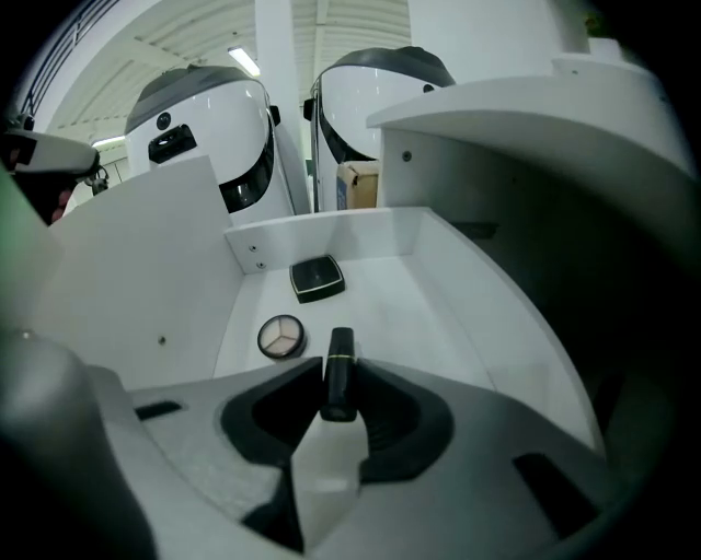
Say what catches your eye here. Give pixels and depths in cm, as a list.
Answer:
- black lipstick (341, 356): 11.1 cm

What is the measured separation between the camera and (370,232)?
22.7cm

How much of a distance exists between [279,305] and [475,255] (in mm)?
228

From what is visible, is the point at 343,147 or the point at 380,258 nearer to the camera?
the point at 380,258

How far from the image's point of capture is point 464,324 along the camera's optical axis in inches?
6.29

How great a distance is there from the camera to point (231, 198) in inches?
16.54

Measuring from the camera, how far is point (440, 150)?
0.175 metres

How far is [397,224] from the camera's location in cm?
22.4

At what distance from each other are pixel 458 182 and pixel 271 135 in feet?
2.163

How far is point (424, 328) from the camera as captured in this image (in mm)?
169

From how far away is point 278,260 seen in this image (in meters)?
0.238

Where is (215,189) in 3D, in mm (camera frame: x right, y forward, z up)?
(-170, 172, 120)

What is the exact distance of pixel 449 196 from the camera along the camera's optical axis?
0.223 meters

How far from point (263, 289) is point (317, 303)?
0.086 meters

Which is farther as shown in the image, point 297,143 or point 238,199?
point 297,143

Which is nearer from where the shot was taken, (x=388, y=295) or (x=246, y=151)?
(x=388, y=295)

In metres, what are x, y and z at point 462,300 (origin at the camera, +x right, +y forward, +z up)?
(0.135, 0.162, -0.024)

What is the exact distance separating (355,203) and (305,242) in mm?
103
